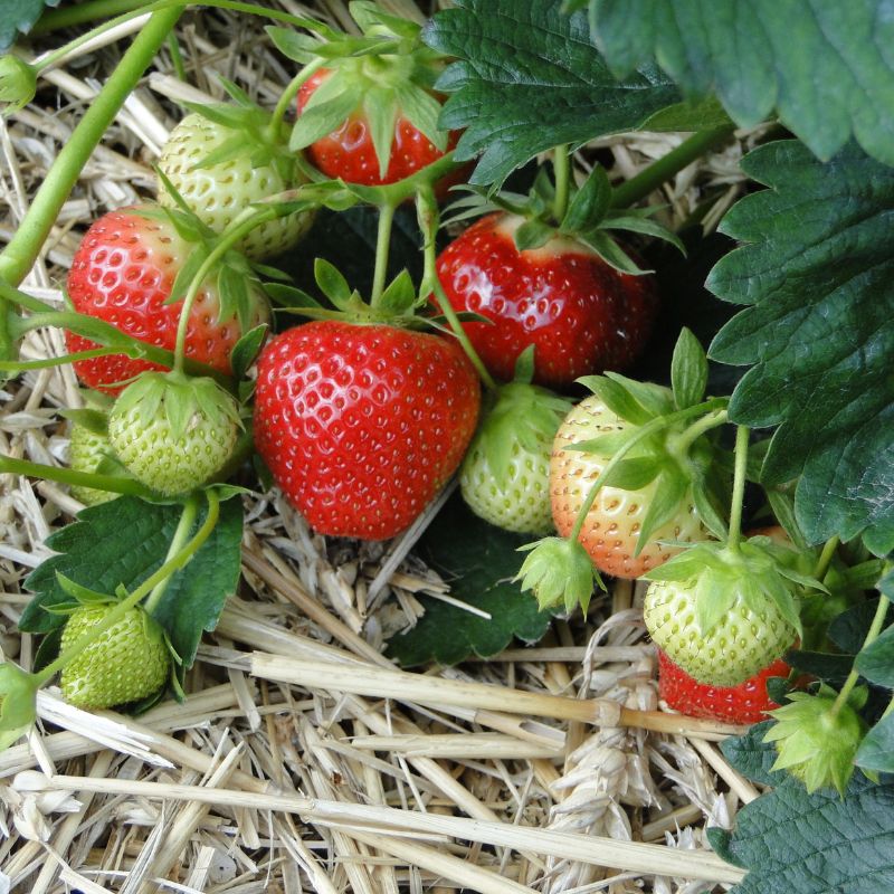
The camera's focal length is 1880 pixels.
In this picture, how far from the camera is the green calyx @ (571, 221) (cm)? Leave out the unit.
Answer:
32.7
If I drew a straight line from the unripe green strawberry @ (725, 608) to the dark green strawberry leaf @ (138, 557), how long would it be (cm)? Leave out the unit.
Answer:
10.6
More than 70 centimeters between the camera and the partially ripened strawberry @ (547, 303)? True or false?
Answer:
False.
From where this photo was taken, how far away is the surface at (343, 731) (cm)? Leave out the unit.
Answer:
33.5
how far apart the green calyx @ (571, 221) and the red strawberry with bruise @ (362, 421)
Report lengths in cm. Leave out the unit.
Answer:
5.2
